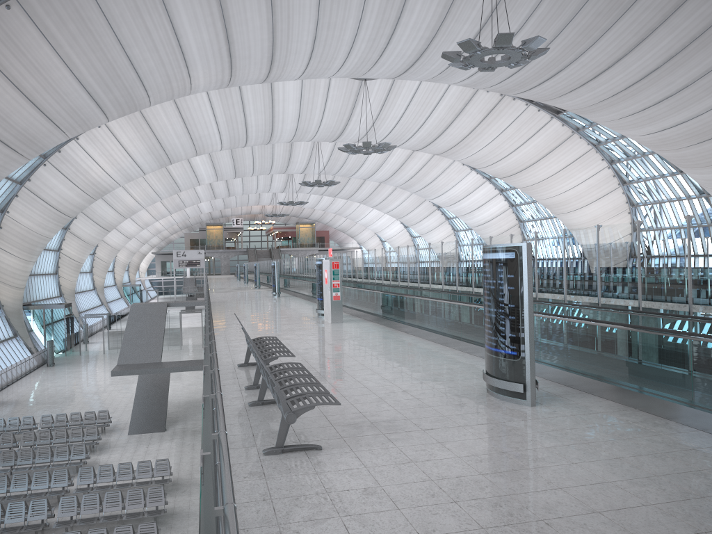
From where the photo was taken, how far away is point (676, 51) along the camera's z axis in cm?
3009

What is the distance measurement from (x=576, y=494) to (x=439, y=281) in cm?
1252

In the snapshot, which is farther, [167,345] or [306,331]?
[167,345]

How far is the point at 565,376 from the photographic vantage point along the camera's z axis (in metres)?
8.15

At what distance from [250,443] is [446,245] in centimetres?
1116

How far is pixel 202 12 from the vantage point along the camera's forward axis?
24.7 metres

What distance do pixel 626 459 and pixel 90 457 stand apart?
69.7ft

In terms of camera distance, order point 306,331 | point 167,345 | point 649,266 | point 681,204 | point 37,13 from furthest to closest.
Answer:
point 167,345 > point 681,204 > point 37,13 > point 306,331 > point 649,266

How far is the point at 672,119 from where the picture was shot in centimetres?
3443

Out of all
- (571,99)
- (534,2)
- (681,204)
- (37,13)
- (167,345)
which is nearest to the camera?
(37,13)

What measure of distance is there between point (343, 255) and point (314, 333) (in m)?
13.7

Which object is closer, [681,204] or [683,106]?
[683,106]

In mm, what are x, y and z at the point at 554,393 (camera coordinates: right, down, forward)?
(2488, 1582, 7730)

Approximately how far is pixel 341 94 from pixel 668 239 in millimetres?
37427

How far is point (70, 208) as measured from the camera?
44221mm

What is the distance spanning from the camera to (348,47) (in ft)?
96.4

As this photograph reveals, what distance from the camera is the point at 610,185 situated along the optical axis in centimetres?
5055

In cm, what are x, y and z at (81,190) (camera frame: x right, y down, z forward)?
(-1925, -539, 4326)

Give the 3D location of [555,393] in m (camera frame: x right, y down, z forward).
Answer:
(2.48, 1.58, 7.69)

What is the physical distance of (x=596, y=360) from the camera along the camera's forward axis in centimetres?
767

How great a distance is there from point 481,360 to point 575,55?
2540 centimetres

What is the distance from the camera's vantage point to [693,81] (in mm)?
31561

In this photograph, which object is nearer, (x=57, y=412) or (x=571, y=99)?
(x=57, y=412)
